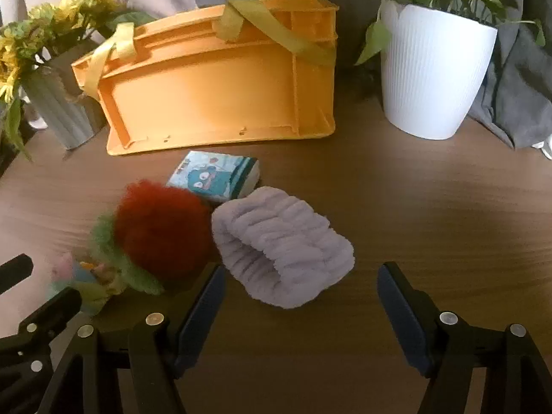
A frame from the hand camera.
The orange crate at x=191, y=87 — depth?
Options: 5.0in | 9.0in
9.0in
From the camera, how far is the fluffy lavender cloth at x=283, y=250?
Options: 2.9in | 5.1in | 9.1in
5.1in
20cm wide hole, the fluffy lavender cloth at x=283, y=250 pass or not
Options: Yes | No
Yes
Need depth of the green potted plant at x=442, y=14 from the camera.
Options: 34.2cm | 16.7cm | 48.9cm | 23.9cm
16.7cm
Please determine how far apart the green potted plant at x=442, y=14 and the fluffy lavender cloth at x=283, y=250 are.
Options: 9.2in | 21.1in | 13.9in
9.2in
